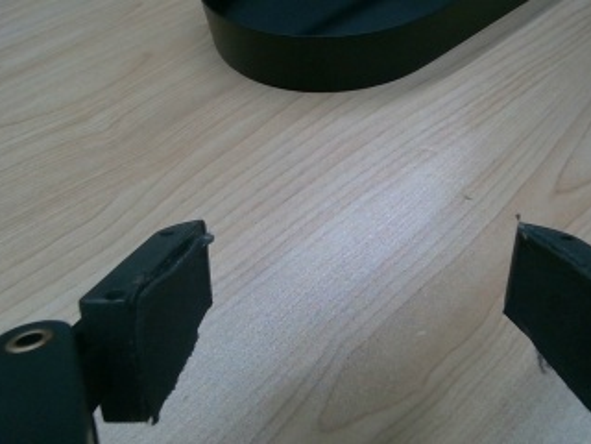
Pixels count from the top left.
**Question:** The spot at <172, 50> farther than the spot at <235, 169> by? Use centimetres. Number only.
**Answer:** 6

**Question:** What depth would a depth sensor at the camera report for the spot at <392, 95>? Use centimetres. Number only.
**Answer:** 20

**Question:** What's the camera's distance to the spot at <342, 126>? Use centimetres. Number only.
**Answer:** 19

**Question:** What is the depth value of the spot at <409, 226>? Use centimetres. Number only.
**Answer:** 16

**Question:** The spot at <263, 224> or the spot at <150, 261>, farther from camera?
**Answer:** spot at <263, 224>

